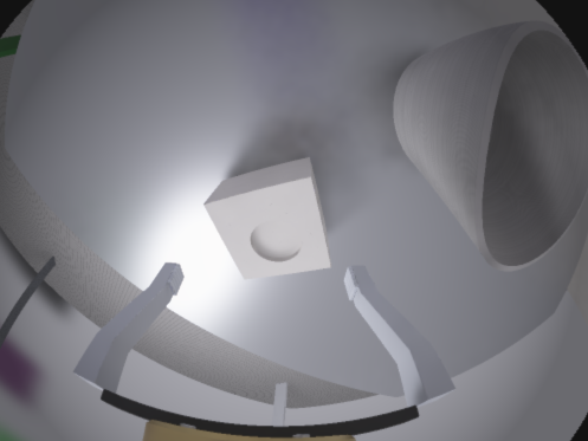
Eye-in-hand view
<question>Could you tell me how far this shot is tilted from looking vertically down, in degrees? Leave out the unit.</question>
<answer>32</answer>
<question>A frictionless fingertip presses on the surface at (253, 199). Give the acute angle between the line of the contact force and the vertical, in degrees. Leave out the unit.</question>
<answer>0</answer>
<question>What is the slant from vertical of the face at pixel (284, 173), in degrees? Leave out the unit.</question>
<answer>0</answer>
